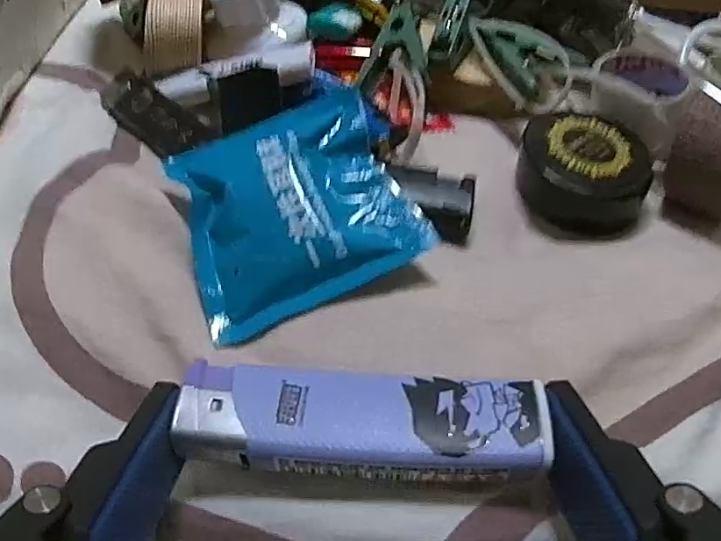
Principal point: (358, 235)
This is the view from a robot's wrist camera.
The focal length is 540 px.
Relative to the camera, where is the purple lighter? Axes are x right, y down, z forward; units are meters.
[0.001, 0.034, 0.100]
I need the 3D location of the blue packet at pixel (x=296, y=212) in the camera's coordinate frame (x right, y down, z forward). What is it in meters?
[-0.016, -0.011, 0.147]
